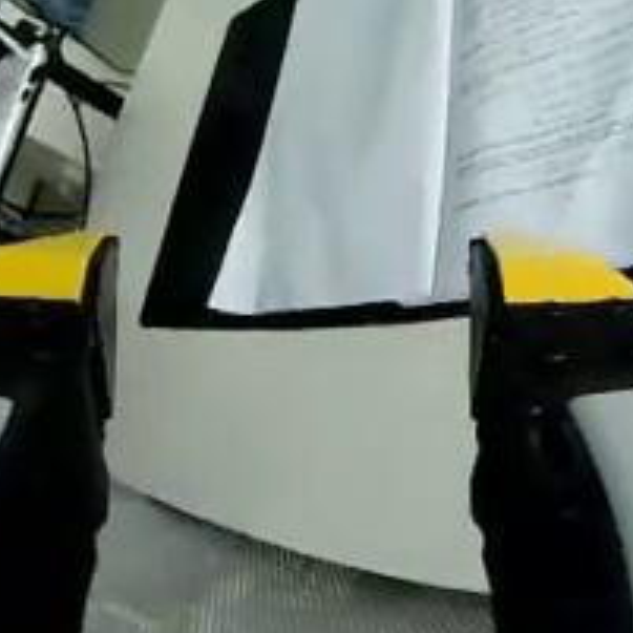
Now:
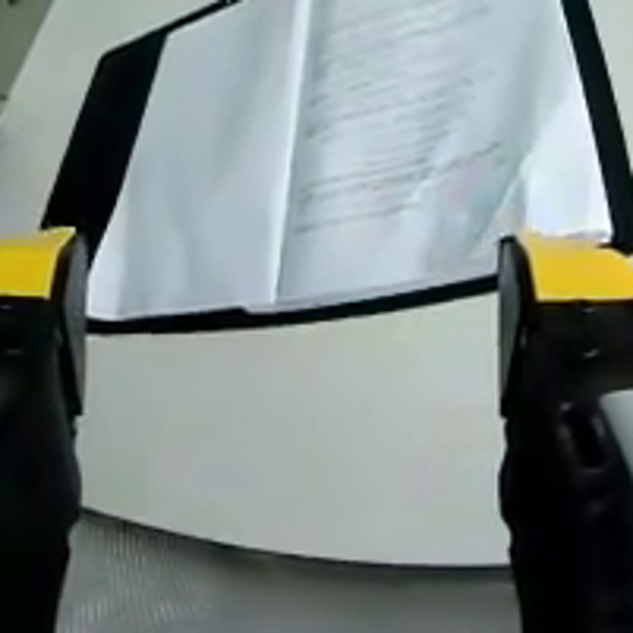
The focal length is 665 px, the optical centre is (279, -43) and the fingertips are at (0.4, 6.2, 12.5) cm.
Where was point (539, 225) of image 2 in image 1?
out of view
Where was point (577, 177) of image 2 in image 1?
out of view
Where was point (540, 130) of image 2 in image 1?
out of view
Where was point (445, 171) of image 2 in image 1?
[629, 128]
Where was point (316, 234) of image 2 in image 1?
[479, 211]
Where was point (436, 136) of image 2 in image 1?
[614, 86]
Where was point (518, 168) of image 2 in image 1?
out of view
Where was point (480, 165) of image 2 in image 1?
out of view
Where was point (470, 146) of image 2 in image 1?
out of view
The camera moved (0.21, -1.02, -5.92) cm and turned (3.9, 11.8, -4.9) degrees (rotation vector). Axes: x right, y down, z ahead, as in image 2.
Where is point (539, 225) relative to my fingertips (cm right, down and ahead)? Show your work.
Same point in image 1: out of view, so can't triangulate
Estimated depth ≈ 27.7 cm
Right of the camera ≈ 12.2 cm
Down from the camera ≈ 12.6 cm
Offset = (right, down, depth) − fingertips = (12.2, 12.6, 27.7) − (0.4, 6.2, 12.5) = (11.8, 6.4, 15.2) cm
Between the fingers? no
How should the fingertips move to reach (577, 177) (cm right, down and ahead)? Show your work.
Same point in image 1: out of view, so can't triangulate
Estimated depth ≈ 28.3 cm
Right of the camera ≈ 14.3 cm
Down from the camera ≈ 10.5 cm
Offset = (right, down, depth) − fingertips = (14.3, 10.5, 28.3) − (0.4, 6.2, 12.5) = (13.9, 4.3, 15.8) cm
Between the fingers? no
